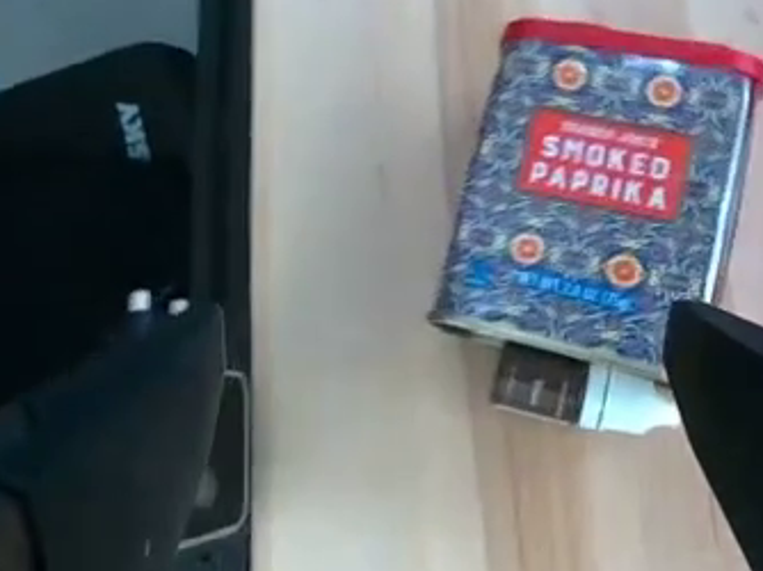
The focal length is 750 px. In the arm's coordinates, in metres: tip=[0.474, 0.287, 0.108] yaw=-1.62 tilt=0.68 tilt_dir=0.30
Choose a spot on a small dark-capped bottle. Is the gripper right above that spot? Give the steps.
Small dark-capped bottle: at (574, 393)
Going straight down, the gripper lands at: (529, 378)
Error right in the picture: about 0.011 m
Error up in the picture: about -0.004 m
Picture right, in the arm's axes = (cos(yaw), sin(yaw)) = (cos(-1.62), sin(-1.62)) = (-0.049, -0.999)
Picture up, in the arm's axes = (-sin(yaw), cos(yaw)) = (0.999, -0.049)
Move = error right * picture right + error up * picture up = 0.011 * (-0.049, -0.999) + (-0.004) * (0.999, -0.049) = (-0.005, -0.011) m
New position = tip + move = (0.474, 0.287) + (-0.005, -0.011) = (0.469, 0.276) m
Length of the move = sqrt((-0.005)^2 + (-0.011)^2) = 0.012 m
Lined up (within 0.02 m)? 0.012 < 0.02, so yes
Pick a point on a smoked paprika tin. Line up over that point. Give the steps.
Smoked paprika tin: at (595, 199)
Going straight down, the gripper lands at: (529, 378)
Error right in the picture: about 0.019 m
Error up in the picture: about 0.039 m
Picture right, in the arm's axes = (cos(yaw), sin(yaw)) = (cos(-1.62), sin(-1.62)) = (-0.049, -0.999)
Picture up, in the arm's axes = (-sin(yaw), cos(yaw)) = (0.999, -0.049)
Move = error right * picture right + error up * picture up = 0.019 * (-0.049, -0.999) + 0.039 * (0.999, -0.049) = (0.038, -0.021) m
New position = tip + move = (0.474, 0.287) + (0.038, -0.021) = (0.512, 0.266) m
Length of the move = sqrt(0.038^2 + (-0.021)^2) = 0.043 m
Lined up to begin with (within 0.02 m)? 0.043 >= 0.02, so no
